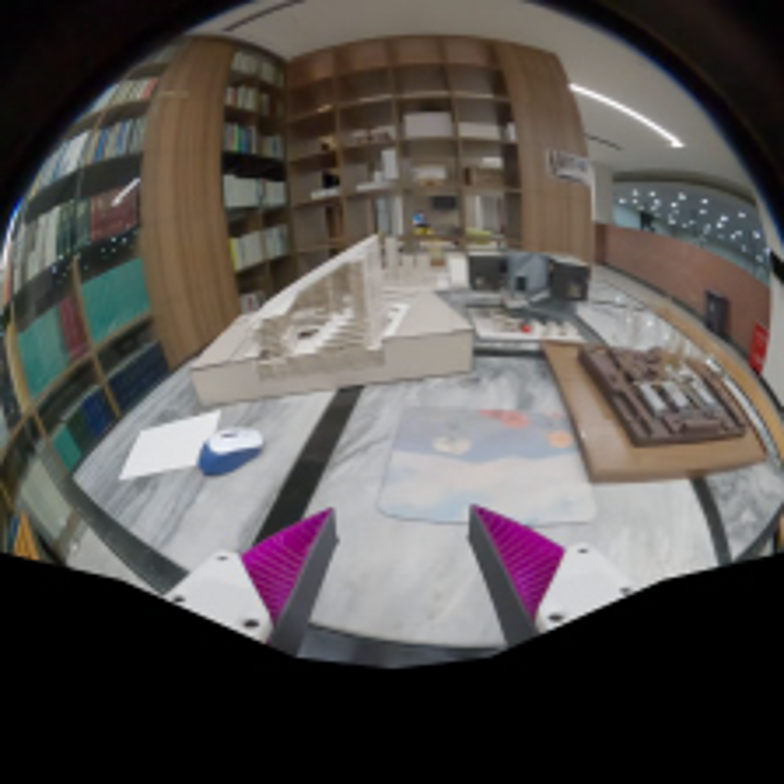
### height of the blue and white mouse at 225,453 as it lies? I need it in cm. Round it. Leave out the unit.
4

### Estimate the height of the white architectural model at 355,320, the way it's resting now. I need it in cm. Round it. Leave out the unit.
22

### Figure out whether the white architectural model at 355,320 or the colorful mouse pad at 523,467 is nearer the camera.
colorful mouse pad

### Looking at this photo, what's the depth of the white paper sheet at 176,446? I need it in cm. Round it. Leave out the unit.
43

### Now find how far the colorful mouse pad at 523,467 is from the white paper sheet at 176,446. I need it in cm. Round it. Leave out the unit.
55

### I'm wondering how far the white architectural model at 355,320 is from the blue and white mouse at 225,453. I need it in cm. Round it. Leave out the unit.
29

